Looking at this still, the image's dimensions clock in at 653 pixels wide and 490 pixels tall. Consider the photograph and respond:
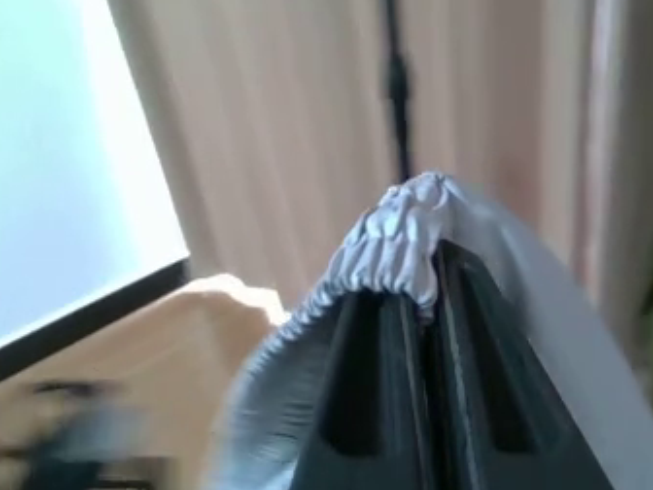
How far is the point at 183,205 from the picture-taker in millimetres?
1502

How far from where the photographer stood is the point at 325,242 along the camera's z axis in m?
1.218

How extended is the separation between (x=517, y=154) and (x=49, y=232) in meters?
1.524

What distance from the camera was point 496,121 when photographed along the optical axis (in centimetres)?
76.2

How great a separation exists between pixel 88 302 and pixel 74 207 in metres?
0.312

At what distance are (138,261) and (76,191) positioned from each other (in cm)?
27.9

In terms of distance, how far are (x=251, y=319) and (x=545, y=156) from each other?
1.027 m

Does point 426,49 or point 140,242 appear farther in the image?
point 140,242

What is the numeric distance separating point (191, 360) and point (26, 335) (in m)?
0.621

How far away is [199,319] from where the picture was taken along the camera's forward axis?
1802 mm

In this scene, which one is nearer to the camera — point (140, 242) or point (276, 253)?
point (276, 253)

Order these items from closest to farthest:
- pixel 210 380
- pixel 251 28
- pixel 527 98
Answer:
pixel 527 98 → pixel 251 28 → pixel 210 380

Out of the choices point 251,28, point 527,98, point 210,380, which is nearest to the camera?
point 527,98

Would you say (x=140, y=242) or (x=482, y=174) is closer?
(x=482, y=174)

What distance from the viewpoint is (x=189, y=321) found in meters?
1.806

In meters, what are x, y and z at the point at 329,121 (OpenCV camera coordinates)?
(0.007, -0.192, 1.015)

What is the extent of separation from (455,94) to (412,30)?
109 millimetres

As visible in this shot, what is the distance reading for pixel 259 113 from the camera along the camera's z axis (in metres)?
1.128

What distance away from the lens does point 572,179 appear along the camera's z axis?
2.379 ft

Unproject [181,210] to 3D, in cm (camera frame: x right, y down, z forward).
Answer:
(-33.6, -7.7, 153.1)

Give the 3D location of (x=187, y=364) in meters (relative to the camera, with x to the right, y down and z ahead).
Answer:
(-0.351, 0.308, 1.637)

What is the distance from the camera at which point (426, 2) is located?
810mm

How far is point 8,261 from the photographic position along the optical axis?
1.864 meters
